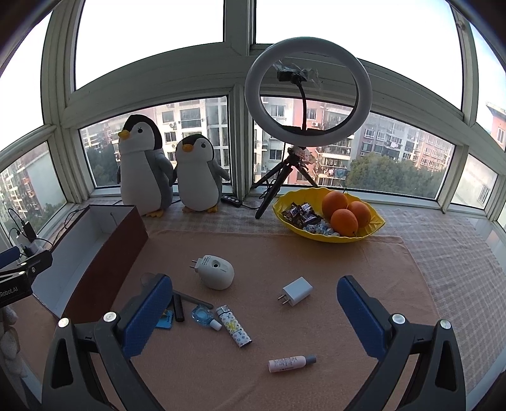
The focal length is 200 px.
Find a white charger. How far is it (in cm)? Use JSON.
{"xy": [299, 289], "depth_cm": 31.5}
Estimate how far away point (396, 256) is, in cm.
38.6
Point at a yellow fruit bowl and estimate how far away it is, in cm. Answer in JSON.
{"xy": [313, 196], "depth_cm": 53.0}
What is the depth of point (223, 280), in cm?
32.3
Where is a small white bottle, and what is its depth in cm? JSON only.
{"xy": [290, 363], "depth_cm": 21.4}
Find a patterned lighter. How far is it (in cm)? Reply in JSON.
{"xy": [229, 320], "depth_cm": 28.0}
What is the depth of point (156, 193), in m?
0.491
